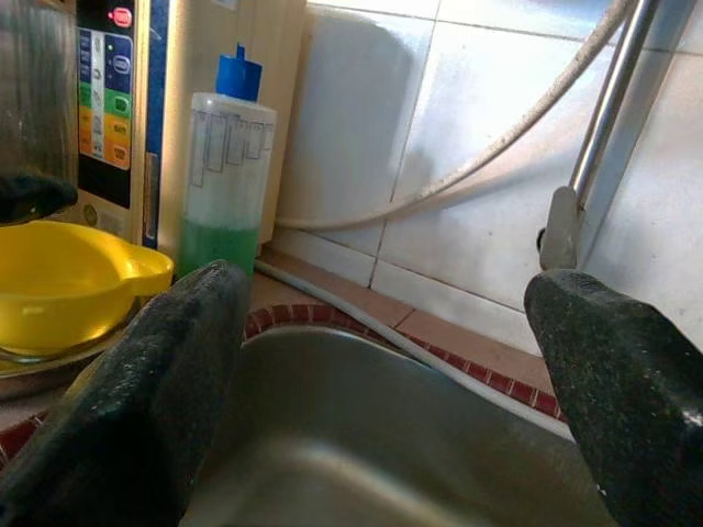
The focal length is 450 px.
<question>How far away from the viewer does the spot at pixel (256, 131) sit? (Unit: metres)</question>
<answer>0.312</answer>
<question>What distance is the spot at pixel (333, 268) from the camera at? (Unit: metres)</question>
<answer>0.511</answer>
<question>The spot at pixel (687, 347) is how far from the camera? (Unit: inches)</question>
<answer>2.6</answer>
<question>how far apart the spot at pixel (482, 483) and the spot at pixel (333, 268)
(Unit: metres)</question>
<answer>0.262</answer>
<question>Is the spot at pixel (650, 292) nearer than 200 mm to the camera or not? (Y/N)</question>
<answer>N</answer>
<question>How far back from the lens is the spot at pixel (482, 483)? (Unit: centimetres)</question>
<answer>37.9</answer>
